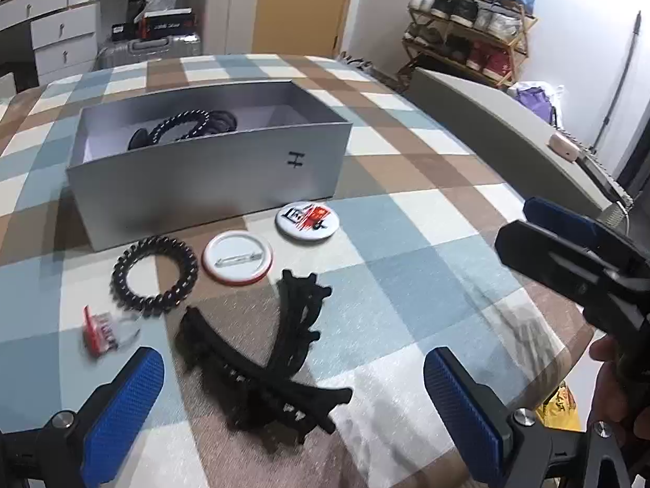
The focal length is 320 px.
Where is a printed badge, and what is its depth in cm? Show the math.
Pixel: (307, 219)
Endpoints: (275, 222), (339, 222)
Apparent span = 339 - 275 = 64 px
Real span ≈ 4.4 cm
Depth = focal length * real span / apparent span = 320 * 4.4 / 64 = 22.0 cm
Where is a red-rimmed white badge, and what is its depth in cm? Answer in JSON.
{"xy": [236, 258], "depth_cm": 18.9}
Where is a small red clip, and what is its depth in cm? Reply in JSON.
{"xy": [103, 330], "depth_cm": 13.4}
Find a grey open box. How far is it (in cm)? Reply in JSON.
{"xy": [208, 175], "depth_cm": 18.3}
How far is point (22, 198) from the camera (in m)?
0.202
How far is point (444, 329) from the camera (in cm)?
18.0
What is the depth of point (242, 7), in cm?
124.9
